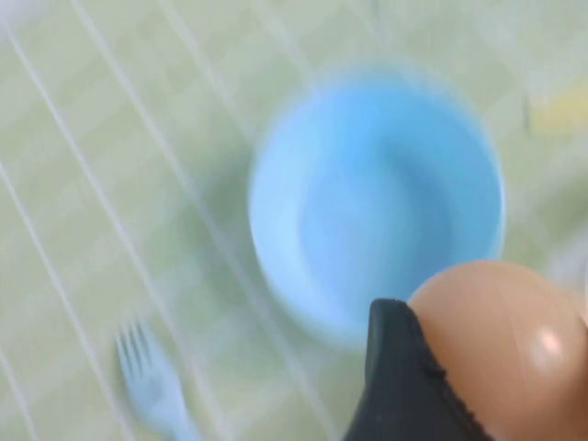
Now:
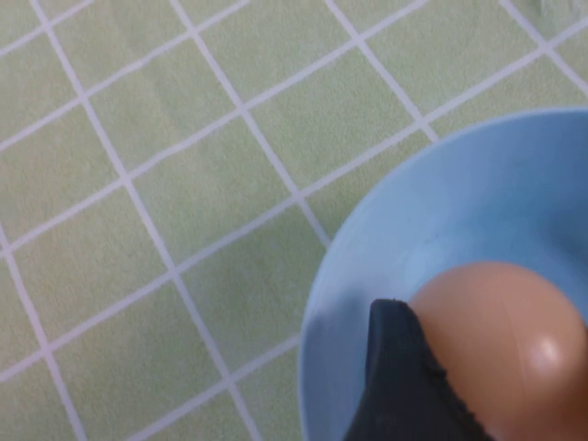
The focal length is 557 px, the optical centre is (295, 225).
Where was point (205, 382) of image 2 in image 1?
[212, 250]
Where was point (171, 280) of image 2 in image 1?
[189, 198]
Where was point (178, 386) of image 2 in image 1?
[197, 253]
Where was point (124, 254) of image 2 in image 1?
[161, 185]
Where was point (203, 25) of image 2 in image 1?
[198, 44]
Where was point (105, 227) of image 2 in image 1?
[148, 170]
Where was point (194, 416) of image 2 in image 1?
[207, 268]
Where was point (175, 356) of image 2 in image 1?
[195, 238]
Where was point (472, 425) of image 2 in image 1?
on the gripper
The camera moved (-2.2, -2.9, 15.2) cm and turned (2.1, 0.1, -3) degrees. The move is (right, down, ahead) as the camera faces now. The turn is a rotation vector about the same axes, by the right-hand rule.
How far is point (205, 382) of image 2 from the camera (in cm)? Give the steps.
Match in image 1: (212, 250)
Lens distortion: small
Without the rotation = (212, 250) rotated by (-2.1, -0.1, 3) degrees = (209, 266)
Shift in y = 266 - 382 = -116 px
Pixels from centre = 266 - 225 = 41 px
Depth = (focal length * move down - pixels from centre * move ahead) / shift = (557 * (-2.9) - 41 * 15.2) / (-116) = (-1615.3 - 623.2) / (-116) = -2238.5 / (-116) = 19.3 cm
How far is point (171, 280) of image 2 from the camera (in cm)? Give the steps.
Match in image 1: (189, 198)
Lens distortion: small
Without the rotation = (189, 198) rotated by (-2.1, -0.1, 3) degrees = (189, 213)
Shift in y = 213 - 280 = -67 px
Pixels from centre = 213 - 225 = -12 px
Depth = (focal length * move down - pixels from centre * move ahead) / shift = (557 * (-2.9) - (-12) * 15.2) / (-67) = (-1615.3 - (-182.4)) / (-67) = -1432.9 / (-67) = 21.4 cm
